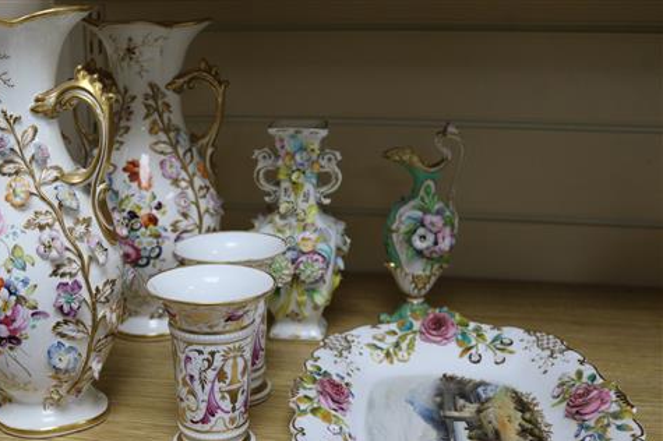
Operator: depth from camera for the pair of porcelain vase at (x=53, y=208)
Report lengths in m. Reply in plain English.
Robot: It's roughly 0.74 m from the lens.
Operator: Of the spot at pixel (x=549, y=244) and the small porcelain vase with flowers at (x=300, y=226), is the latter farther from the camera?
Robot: no
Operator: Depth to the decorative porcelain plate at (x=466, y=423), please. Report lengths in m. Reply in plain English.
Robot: About 0.79 m.
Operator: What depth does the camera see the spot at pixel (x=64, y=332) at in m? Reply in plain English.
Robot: The depth is 0.74 m.
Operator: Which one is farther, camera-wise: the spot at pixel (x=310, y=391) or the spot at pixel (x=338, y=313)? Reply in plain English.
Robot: It would be the spot at pixel (x=338, y=313).
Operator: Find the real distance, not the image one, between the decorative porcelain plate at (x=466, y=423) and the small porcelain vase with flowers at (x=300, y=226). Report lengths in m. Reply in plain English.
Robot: About 0.20 m apart.
